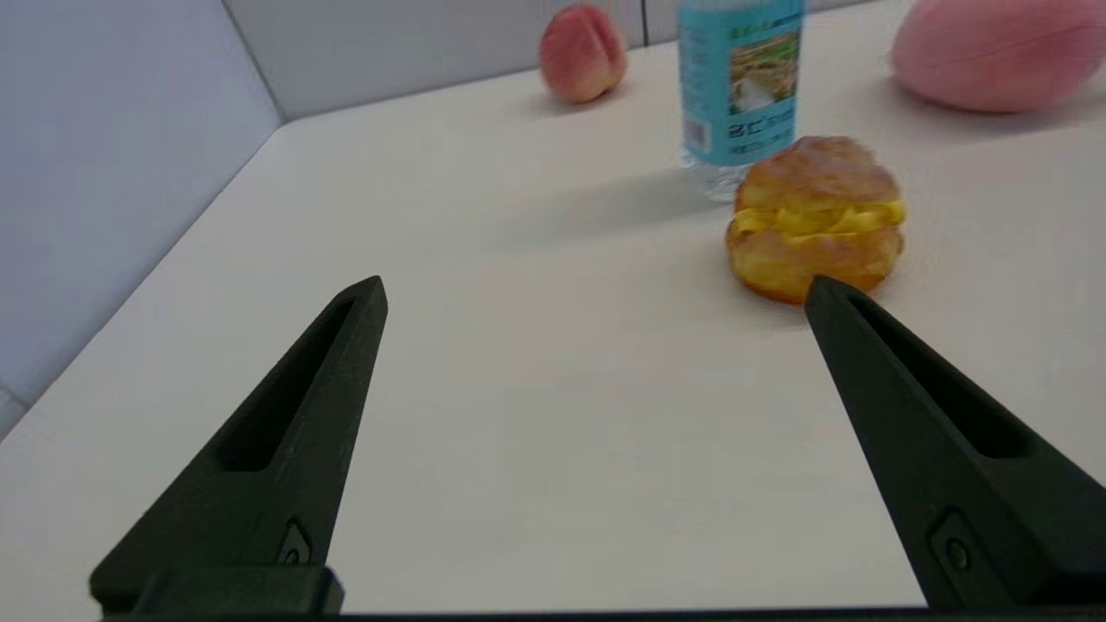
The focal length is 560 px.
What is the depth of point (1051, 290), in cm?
23.6
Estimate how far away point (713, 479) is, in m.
0.201
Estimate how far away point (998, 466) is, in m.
0.072
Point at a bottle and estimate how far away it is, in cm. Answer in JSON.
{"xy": [739, 33], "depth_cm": 27.4}
